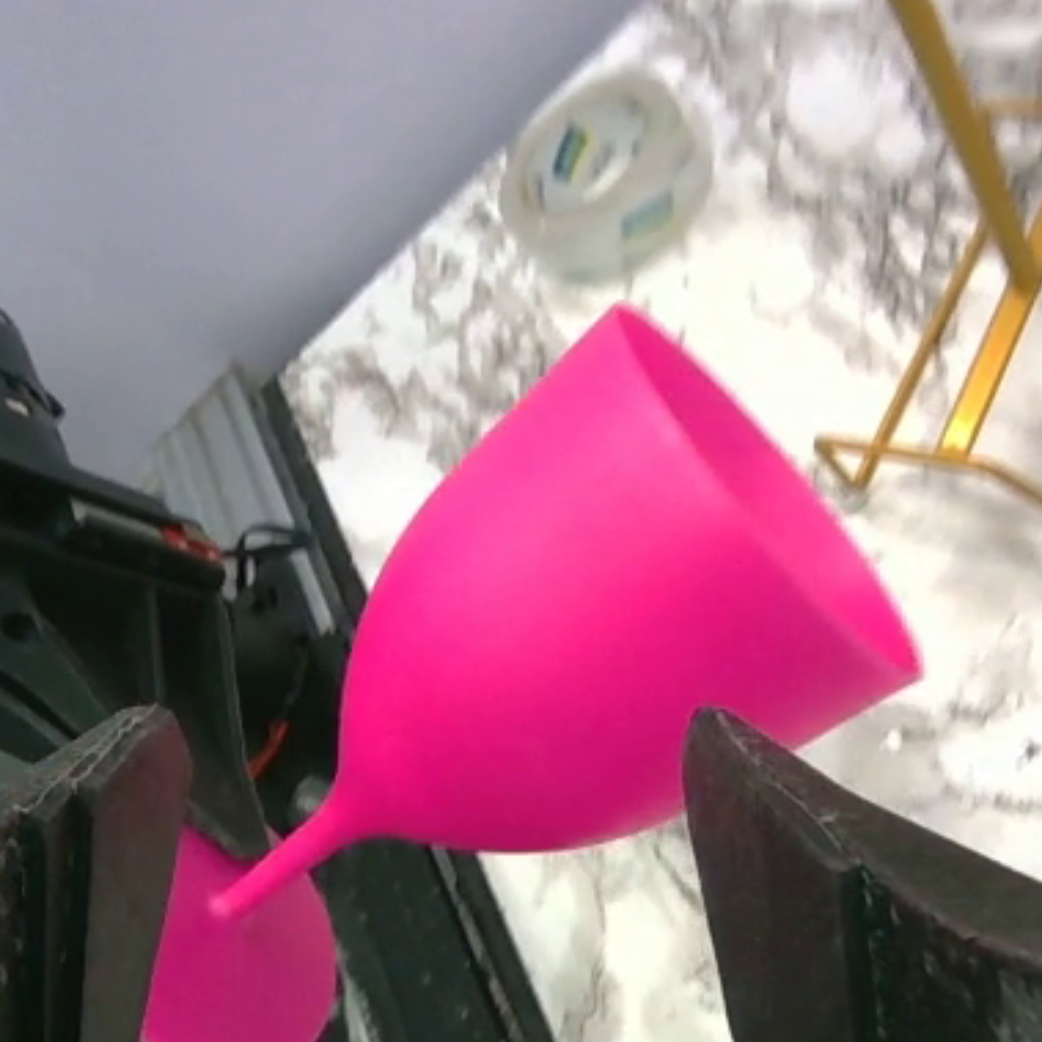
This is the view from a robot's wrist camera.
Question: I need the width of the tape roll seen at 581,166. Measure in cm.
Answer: Approx. 10.5 centimeters

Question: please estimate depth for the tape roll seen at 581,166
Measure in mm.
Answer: Approx. 616 millimeters

